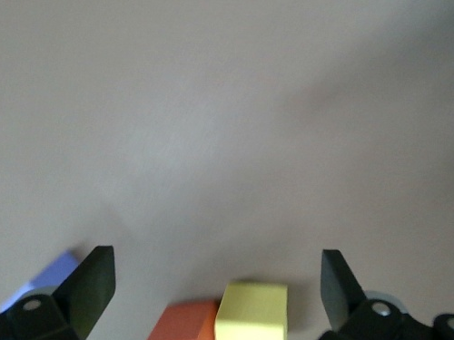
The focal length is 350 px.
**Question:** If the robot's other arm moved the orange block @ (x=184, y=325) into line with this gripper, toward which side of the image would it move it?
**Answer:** right

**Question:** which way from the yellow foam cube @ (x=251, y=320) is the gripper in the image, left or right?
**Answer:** left

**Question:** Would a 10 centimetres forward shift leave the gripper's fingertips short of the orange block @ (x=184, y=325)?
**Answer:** yes

